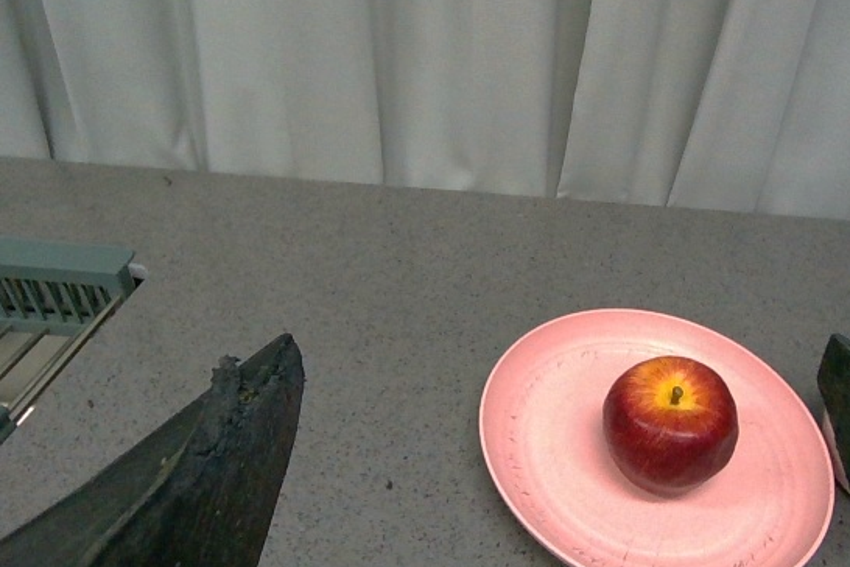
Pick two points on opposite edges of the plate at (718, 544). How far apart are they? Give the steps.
Actual size ≈ 22.3 cm
Edge pixels: (491, 374), (821, 539)
Size in the image = √((821 - 491)² + (539 - 374)²) = 369 px
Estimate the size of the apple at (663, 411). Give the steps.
Actual size ≈ 7.6 cm
Edge pixels: (640, 364), (700, 483)
Size in the image = √((700 - 640)² + (483 - 364)²) = 133 px
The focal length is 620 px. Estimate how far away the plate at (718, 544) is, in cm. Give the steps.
Distance from the camera = focal length · actual size / size in the image = 620 · 22.3 / 369 = 37.5 cm
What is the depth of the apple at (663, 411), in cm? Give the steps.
Distance from the camera = focal length · actual size / size in the image = 620 · 7.6 / 133 = 35.4 cm
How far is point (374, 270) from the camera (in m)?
0.588
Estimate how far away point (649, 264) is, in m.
0.617
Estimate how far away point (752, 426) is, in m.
0.436
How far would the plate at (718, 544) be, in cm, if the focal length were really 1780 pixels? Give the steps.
Distance from the camera = focal length · actual size / size in the image = 1780 · 22.3 / 369 = 107.6 cm
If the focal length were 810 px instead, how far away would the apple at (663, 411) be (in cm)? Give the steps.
Distance from the camera = focal length · actual size / size in the image = 810 · 7.6 / 133 = 46.3 cm
